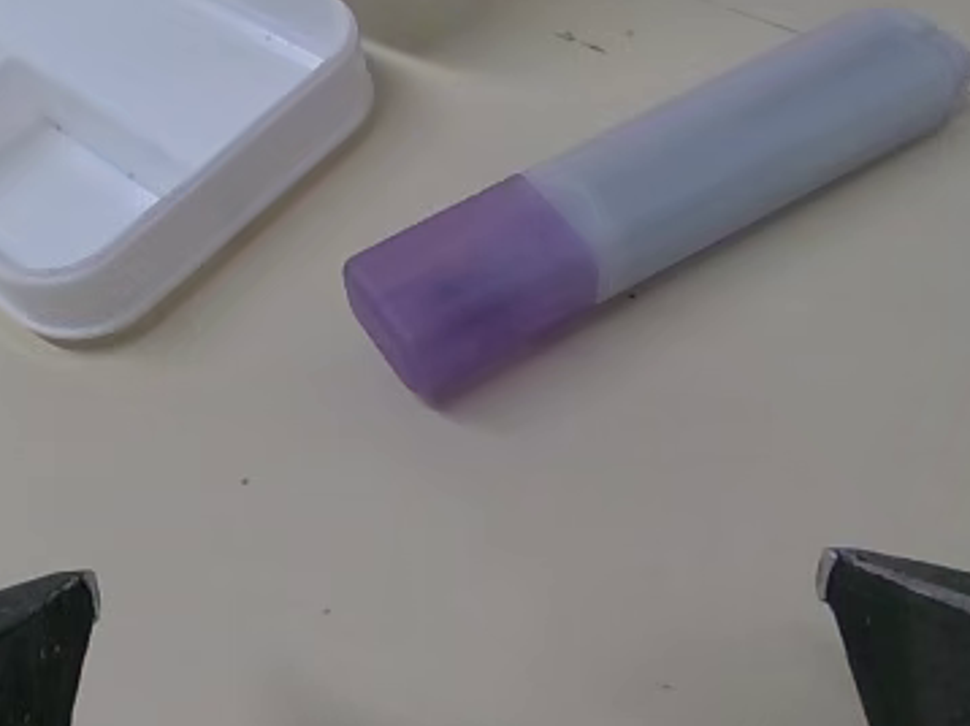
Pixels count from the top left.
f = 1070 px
How broad is the lilac marker? In centimetres, please.
2.3 cm

Work out how far the lilac marker is from the camera's viewpoint. In centimetres, please.
16.2 cm

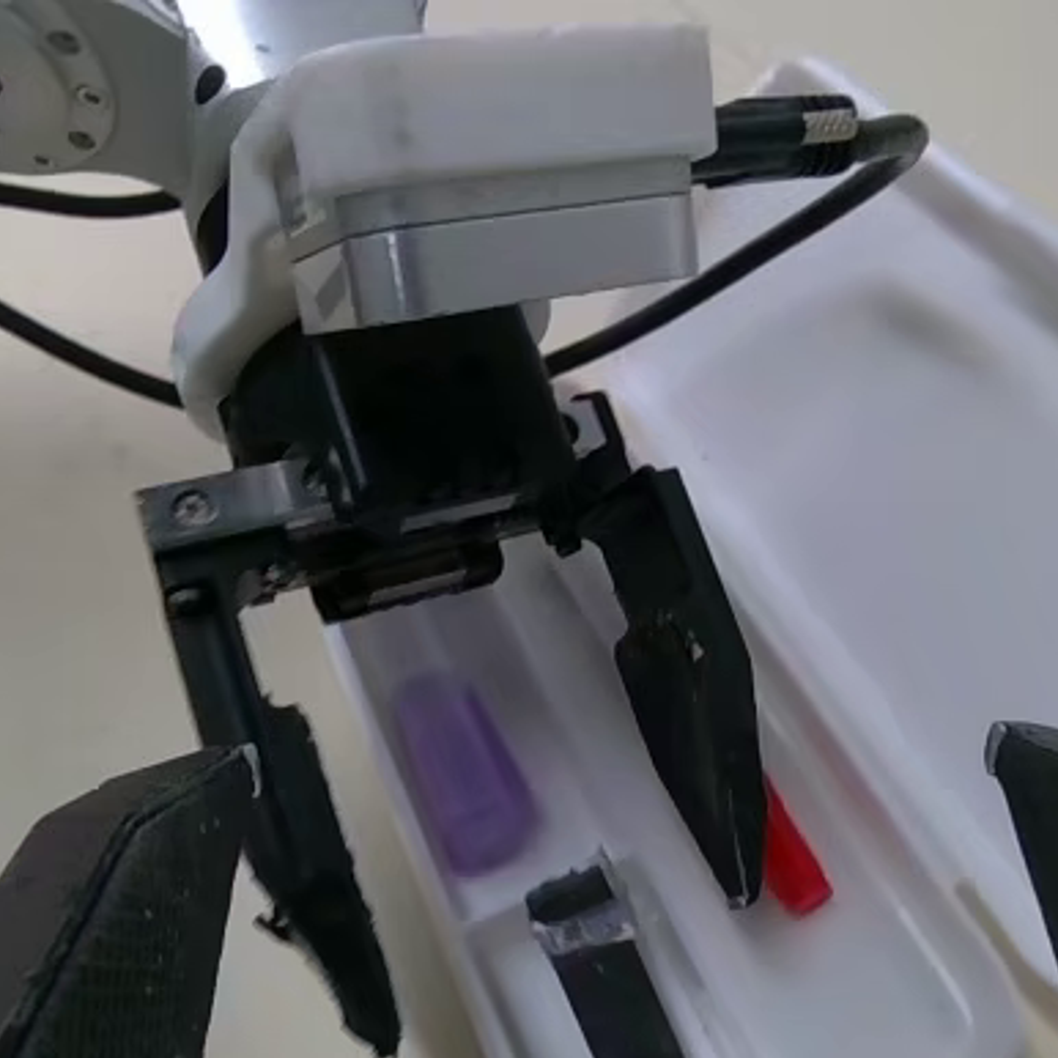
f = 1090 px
Work out how far the red marker near 796,878 is from the camera's viewpoint. In centimetres, please.
20.4 cm

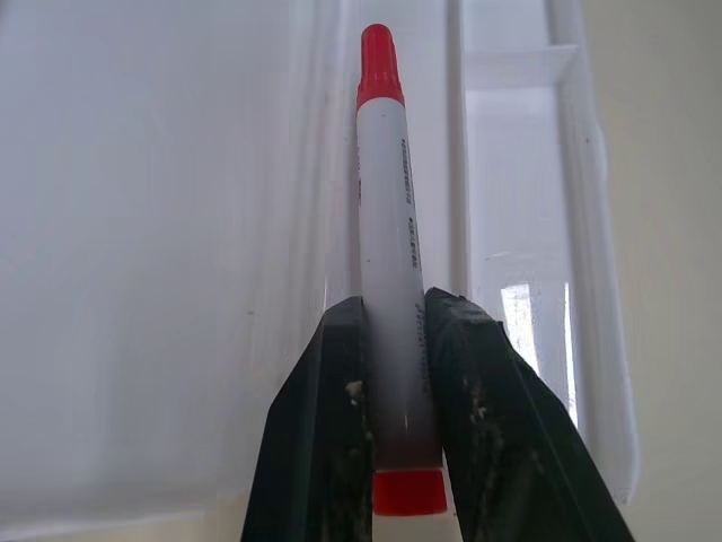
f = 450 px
Work out how far the red marker is from the camera's viewpoint. In centimetres, please.
7.9 cm

